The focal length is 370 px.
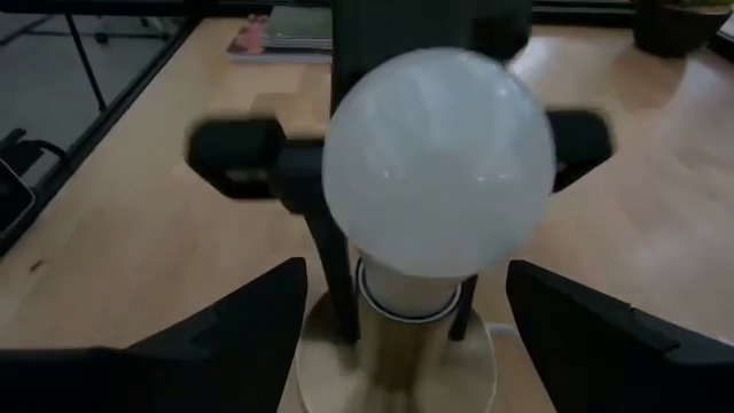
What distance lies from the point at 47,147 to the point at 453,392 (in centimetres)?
33.5

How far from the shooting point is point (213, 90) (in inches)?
15.39

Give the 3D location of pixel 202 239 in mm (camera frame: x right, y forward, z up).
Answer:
(-112, 247, -20)

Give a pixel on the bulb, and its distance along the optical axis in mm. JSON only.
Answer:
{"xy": [436, 162], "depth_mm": 81}

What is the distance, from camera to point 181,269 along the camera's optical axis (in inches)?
9.04

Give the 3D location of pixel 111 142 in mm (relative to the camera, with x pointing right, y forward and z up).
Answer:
(-224, 320, 57)

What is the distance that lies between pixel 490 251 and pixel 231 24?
0.56 metres

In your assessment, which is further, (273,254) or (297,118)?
(297,118)

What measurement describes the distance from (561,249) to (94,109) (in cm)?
42.4

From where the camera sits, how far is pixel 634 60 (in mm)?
484

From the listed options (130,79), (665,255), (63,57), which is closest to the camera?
(665,255)

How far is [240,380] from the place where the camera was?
68 mm

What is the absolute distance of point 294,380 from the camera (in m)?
0.18

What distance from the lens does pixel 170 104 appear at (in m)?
0.37

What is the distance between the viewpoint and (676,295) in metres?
0.23

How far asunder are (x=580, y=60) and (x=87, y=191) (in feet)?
1.81

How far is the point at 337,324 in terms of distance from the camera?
20.0cm

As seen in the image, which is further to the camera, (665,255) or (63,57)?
(63,57)
